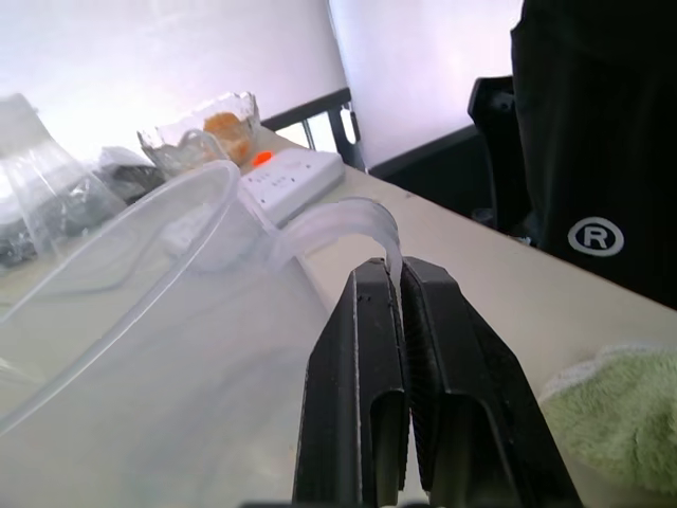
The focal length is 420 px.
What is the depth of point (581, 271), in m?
0.263
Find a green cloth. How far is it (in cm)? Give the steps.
Pixel: (615, 423)
Endpoints: (607, 350), (607, 479)
Size in pixels = 479 − 350 = 129 px
True size ≈ 4.8 cm
Depth = focal length × true size / size in pixels = 420 × 4.8 / 129 = 15.6 cm
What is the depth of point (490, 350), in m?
0.066
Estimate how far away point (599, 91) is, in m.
0.326
